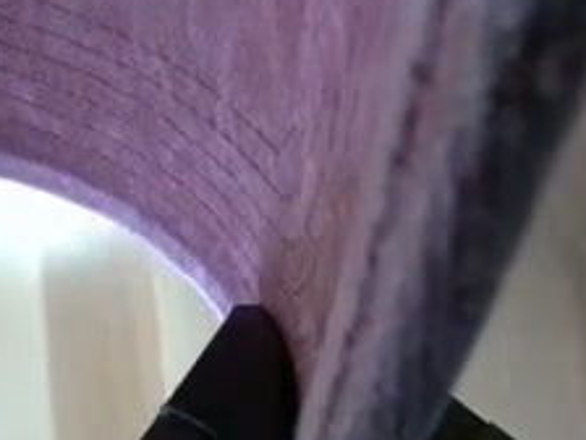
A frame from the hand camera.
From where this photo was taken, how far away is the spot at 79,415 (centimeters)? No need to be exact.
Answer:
21 cm
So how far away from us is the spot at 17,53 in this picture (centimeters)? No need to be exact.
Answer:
14 cm
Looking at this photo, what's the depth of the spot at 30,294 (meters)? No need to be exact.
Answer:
0.22 m
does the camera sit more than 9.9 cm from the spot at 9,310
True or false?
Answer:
true
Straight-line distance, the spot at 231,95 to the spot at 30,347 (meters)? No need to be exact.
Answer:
0.13 m
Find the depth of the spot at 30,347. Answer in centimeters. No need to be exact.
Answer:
22 cm
